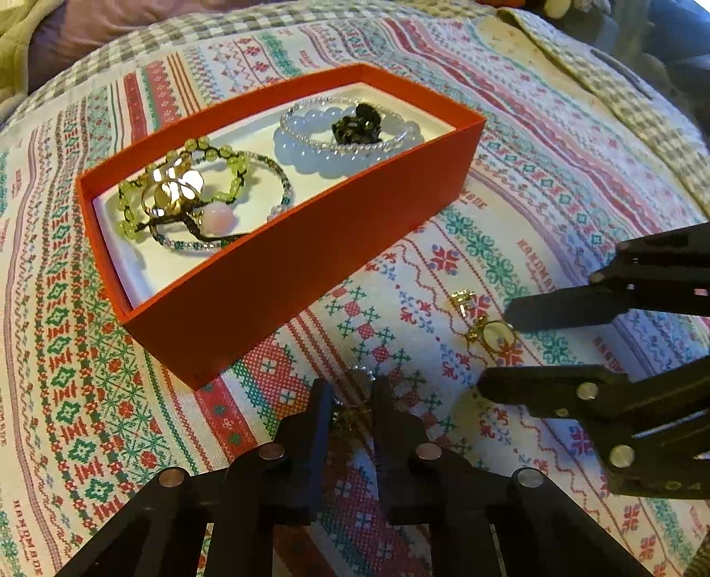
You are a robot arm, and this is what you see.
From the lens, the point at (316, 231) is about 10 centimeters away.
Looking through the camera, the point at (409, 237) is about 16 centimeters away.
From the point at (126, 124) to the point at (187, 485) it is 26 centimeters.
